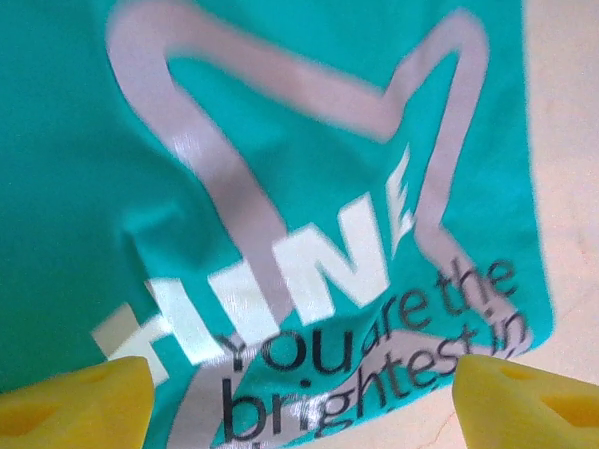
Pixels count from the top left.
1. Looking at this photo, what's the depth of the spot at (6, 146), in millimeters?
98
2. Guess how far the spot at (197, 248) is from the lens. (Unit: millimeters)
117
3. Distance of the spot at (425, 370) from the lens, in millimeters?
155
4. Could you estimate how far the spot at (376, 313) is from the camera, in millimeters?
146
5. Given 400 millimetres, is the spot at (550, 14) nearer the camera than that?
yep
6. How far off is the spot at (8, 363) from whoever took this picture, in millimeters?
99
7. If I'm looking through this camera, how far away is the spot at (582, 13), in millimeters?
194
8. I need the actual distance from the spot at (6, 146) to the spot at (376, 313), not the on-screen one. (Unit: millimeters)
125
